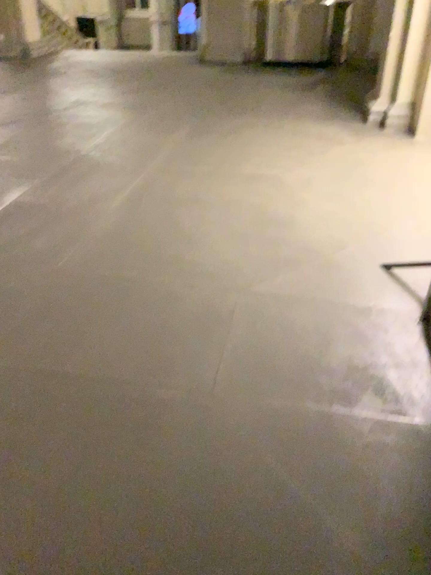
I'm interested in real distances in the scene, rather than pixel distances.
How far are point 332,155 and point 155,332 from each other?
299cm

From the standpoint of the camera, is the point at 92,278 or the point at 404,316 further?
the point at 92,278

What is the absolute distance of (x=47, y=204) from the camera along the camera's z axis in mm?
3393

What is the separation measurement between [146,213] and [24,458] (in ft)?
6.44

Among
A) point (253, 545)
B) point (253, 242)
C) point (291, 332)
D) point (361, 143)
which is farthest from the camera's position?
point (361, 143)

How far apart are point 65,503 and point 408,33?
506cm

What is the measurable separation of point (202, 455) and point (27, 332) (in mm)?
1040

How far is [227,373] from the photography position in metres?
1.93

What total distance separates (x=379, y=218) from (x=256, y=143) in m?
1.88

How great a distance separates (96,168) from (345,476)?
3286mm

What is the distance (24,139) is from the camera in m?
4.84

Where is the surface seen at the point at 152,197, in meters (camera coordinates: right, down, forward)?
(-0.45, -0.61, 3.48)

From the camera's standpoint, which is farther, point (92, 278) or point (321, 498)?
point (92, 278)

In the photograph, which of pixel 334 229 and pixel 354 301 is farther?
pixel 334 229

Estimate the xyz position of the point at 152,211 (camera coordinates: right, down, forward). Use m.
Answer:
(-0.42, -0.48, 3.27)

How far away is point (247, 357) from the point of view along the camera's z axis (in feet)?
6.57

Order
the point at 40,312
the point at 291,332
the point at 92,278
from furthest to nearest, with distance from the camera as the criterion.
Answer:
the point at 92,278
the point at 40,312
the point at 291,332

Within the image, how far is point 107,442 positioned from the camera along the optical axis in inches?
64.3

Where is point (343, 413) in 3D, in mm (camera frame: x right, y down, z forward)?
(470, 481, 1747)

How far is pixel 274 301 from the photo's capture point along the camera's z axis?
2.35m

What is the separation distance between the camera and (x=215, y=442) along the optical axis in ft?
5.37

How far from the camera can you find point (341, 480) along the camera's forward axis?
4.94 ft

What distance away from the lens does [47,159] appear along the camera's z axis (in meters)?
4.27
